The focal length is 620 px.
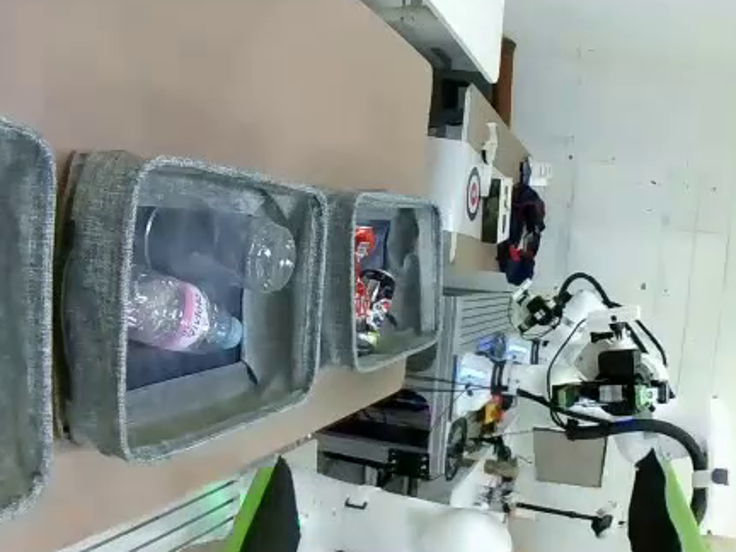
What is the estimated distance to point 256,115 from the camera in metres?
0.637

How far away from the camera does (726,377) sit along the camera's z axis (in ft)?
9.765

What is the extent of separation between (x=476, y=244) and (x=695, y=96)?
1935mm

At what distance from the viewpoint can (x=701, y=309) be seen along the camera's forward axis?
10.042 ft

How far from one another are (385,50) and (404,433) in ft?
5.448

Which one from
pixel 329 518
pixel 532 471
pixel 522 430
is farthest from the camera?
pixel 532 471

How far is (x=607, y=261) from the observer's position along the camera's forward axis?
10.881 feet

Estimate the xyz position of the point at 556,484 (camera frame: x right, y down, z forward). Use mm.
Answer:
(977, 1093, 3006)

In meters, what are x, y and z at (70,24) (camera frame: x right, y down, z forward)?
(-0.226, -0.189, 0.403)

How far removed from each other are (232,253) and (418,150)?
1.831 ft

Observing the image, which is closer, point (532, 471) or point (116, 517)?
point (116, 517)

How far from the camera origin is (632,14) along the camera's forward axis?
265.7 cm

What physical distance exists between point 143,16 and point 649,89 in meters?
3.371

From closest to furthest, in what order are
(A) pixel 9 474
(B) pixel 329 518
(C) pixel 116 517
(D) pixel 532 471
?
1. (A) pixel 9 474
2. (C) pixel 116 517
3. (B) pixel 329 518
4. (D) pixel 532 471

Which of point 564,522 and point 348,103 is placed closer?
point 348,103

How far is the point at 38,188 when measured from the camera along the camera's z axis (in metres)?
0.320

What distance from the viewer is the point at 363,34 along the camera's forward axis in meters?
0.833

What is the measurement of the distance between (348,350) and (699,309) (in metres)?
2.975

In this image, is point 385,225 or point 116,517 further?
point 385,225

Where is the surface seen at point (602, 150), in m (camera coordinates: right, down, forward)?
(1.330, -0.736, 3.328)

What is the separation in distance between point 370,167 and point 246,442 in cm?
44.0

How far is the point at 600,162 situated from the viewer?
3.334 m

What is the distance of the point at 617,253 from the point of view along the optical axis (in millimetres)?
3291
